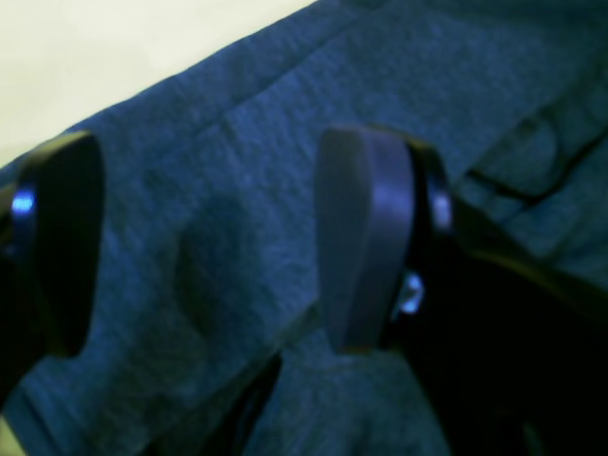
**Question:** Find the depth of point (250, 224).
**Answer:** about 16.5cm

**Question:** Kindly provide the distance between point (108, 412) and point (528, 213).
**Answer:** about 17.0cm

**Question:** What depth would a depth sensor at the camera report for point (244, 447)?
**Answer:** about 15.7cm

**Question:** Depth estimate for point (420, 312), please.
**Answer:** about 9.2cm

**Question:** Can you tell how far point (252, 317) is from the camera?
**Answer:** about 16.2cm

